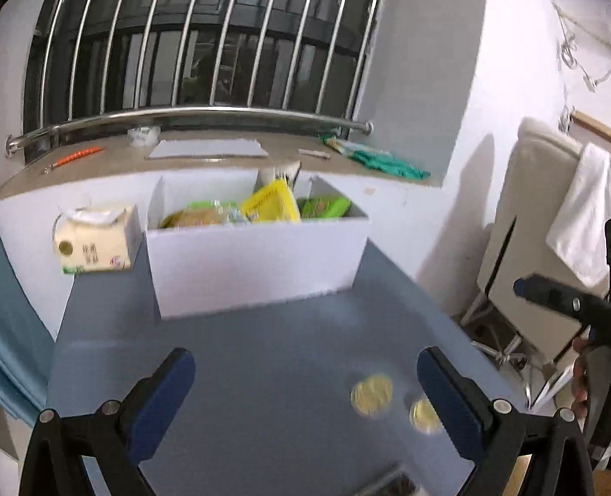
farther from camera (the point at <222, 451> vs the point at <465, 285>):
the point at <465, 285>
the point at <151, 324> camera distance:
27.6 cm
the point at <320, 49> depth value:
79.8 cm
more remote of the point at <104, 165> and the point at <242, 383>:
the point at <104, 165>
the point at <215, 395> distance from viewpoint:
22.2 cm
